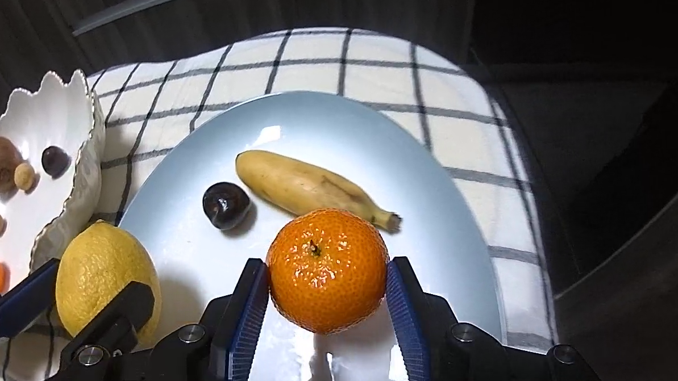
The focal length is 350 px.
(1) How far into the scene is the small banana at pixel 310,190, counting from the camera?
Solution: 19.2 centimeters
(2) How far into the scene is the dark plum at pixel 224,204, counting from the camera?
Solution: 20.0 centimeters
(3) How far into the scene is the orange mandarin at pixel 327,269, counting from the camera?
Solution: 11.1 centimeters
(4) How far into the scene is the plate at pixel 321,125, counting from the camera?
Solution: 24.0 centimeters
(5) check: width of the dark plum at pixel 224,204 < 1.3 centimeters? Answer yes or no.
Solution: No
